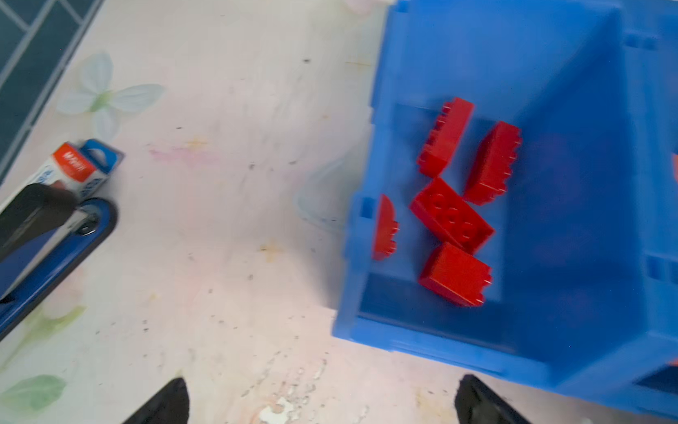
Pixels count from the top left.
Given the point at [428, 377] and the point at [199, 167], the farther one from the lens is the point at [199, 167].
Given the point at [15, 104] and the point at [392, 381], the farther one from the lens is the point at [15, 104].
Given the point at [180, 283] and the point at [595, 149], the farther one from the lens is the point at [180, 283].
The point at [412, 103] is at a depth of 0.28 meters.
